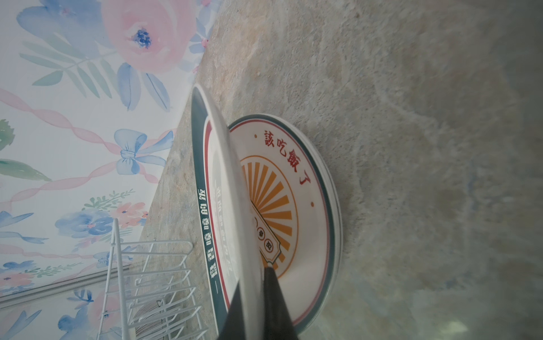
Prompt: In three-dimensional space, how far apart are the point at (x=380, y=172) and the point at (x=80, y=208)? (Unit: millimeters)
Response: About 693 millimeters apart.

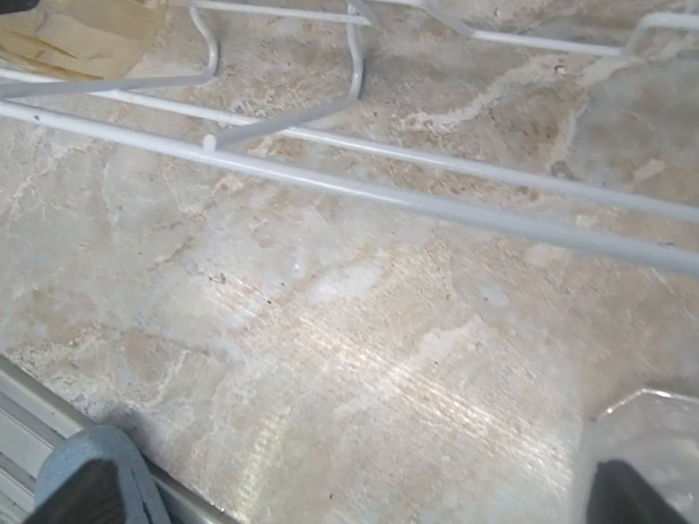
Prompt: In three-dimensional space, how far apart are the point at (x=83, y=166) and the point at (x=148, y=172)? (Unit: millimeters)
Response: About 42 millimeters apart.

